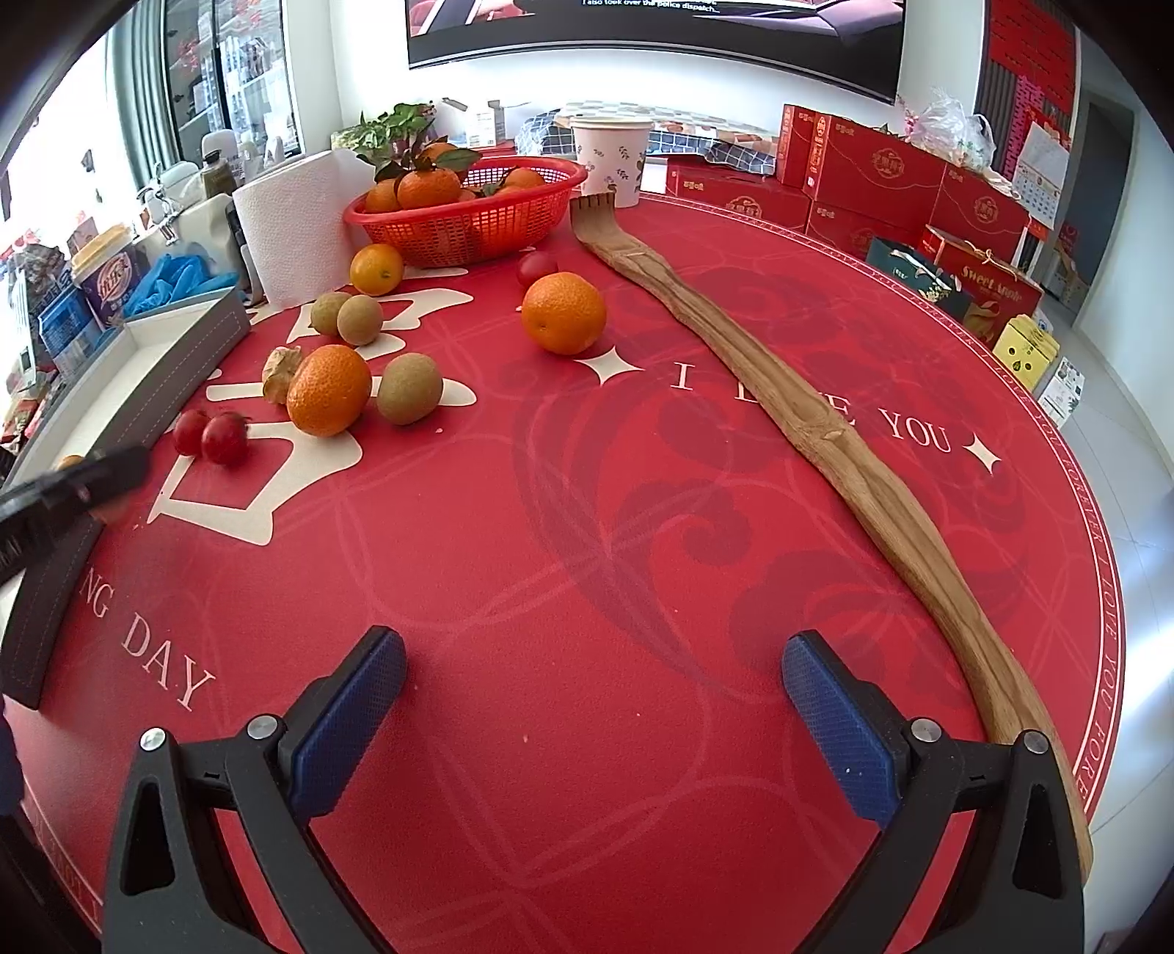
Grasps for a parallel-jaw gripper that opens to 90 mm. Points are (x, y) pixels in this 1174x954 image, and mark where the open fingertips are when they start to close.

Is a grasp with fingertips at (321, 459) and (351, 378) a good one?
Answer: Yes

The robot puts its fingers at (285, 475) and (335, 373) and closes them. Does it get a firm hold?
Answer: Yes

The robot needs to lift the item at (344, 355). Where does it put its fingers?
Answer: [[291, 452], [384, 378]]

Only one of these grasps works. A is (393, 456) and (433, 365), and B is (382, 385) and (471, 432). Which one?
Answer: A

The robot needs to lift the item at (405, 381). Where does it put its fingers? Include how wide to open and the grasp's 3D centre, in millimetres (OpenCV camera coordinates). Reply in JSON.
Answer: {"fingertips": [[384, 456], [448, 365]], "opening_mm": 54, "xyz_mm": [-67, -37, 163]}

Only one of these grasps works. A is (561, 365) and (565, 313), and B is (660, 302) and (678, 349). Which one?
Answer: A

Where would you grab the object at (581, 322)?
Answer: [[489, 327], [643, 328]]

